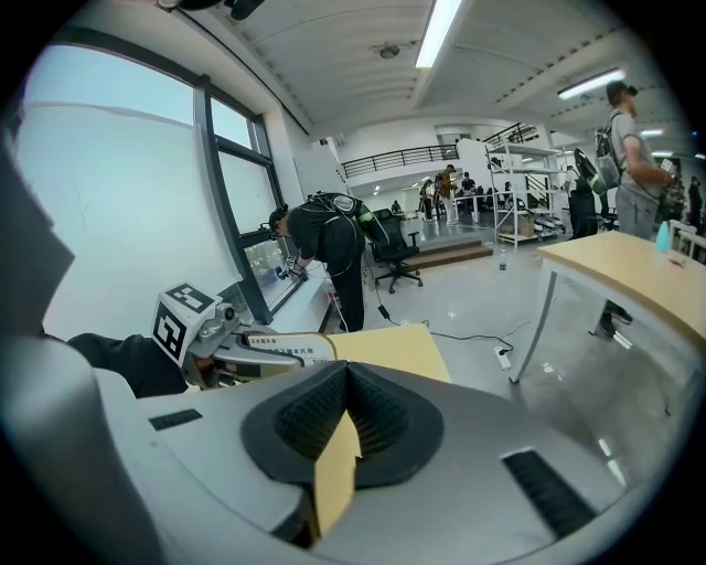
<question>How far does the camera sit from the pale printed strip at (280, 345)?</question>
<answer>19.0 centimeters.</answer>
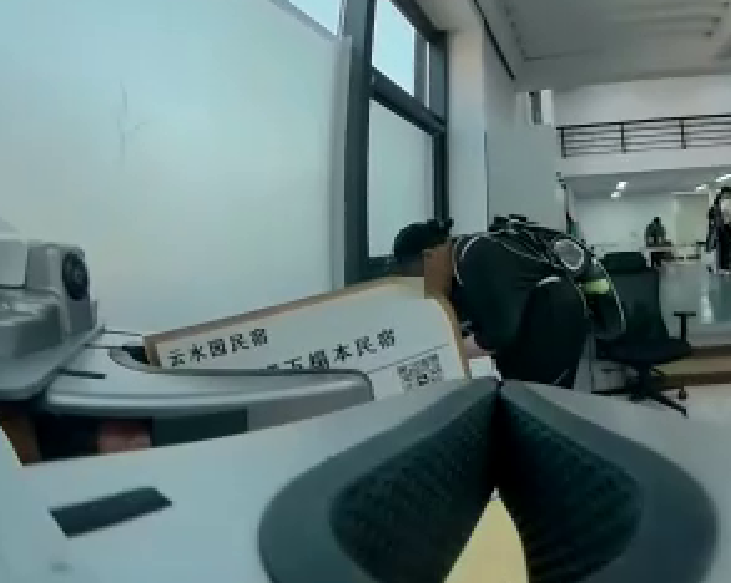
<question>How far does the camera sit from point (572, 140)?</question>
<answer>391.2 centimeters.</answer>
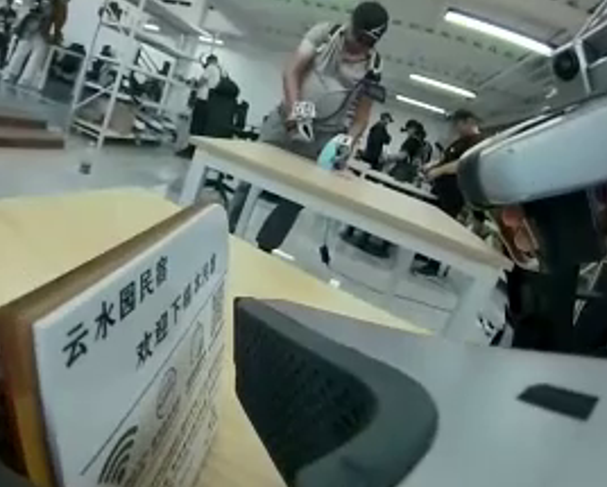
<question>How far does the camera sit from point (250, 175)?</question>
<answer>99.9 centimeters.</answer>
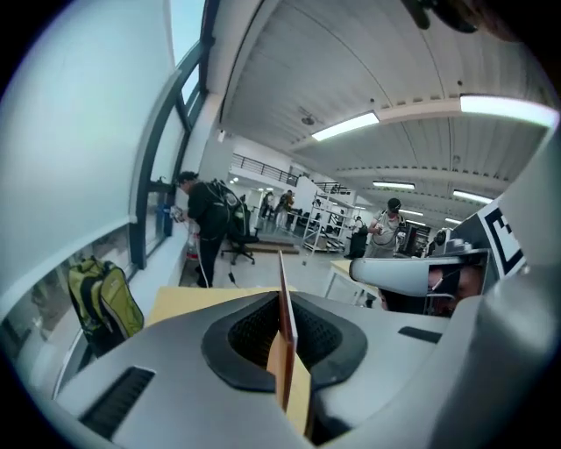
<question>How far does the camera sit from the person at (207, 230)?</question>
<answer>127.2 centimeters.</answer>
